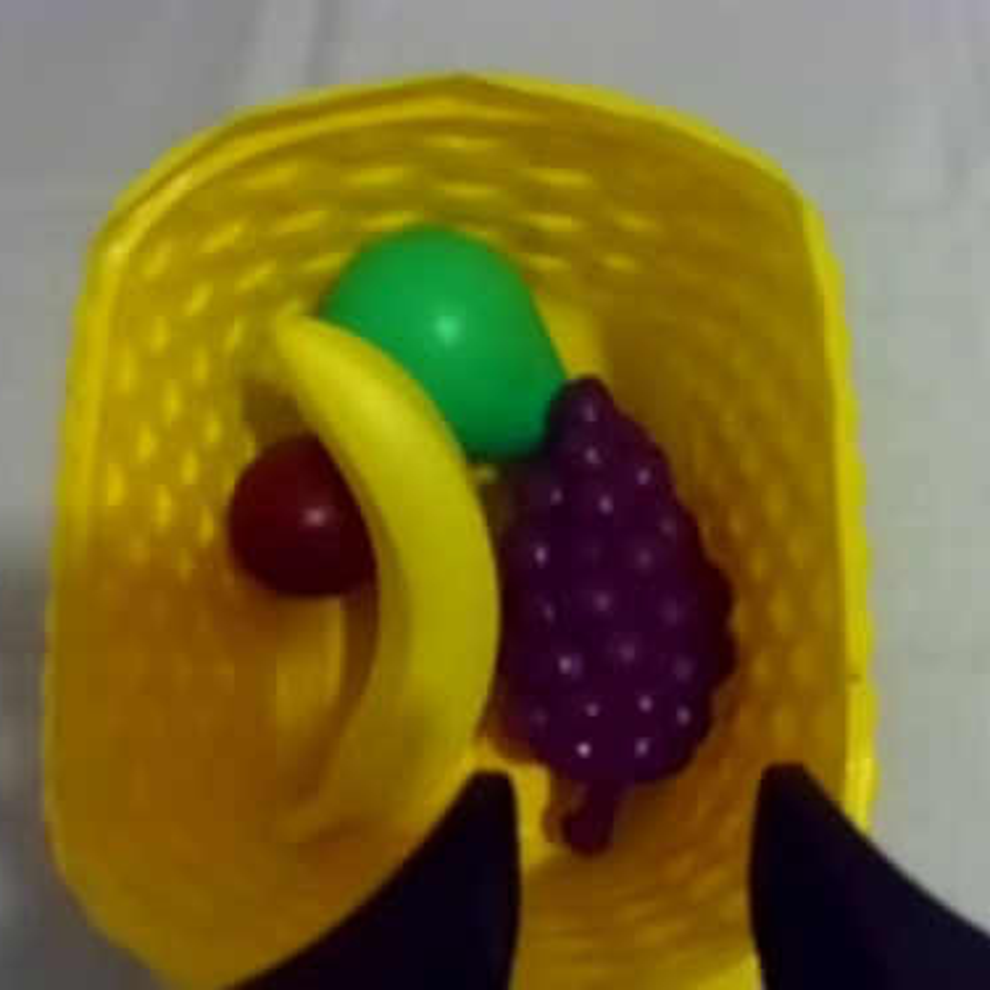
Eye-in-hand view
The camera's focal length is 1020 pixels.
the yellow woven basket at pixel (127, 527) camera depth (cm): 23.6
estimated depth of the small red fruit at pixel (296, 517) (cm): 27.1
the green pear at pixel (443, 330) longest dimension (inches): 2.7
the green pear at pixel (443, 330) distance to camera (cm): 26.7
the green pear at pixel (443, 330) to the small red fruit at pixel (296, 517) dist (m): 0.065
